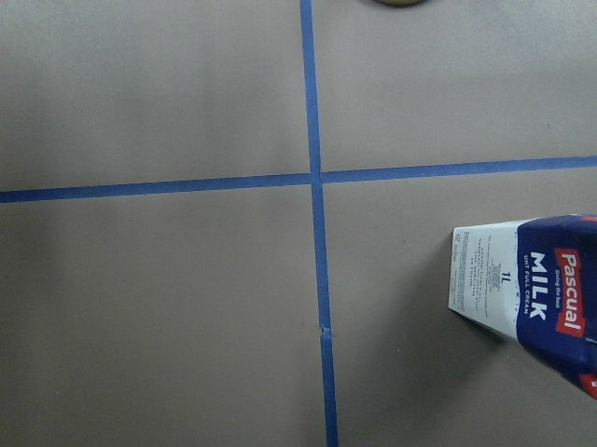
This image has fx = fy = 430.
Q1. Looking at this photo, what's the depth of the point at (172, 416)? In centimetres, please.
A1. 37.6 cm.

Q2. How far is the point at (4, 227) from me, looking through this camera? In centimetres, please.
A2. 37.8 cm.

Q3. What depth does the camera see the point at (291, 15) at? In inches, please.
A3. 14.9 in.

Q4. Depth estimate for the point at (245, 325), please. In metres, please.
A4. 0.377 m.

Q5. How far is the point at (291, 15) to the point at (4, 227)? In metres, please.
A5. 0.312 m.

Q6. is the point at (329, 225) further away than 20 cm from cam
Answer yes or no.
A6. Yes.

